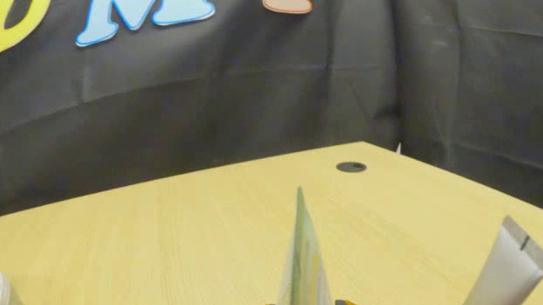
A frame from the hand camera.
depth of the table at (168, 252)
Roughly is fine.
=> about 302 millimetres
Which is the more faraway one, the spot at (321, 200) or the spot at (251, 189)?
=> the spot at (251, 189)
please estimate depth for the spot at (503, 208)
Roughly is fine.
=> about 298 millimetres
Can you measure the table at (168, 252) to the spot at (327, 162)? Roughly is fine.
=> about 377 millimetres
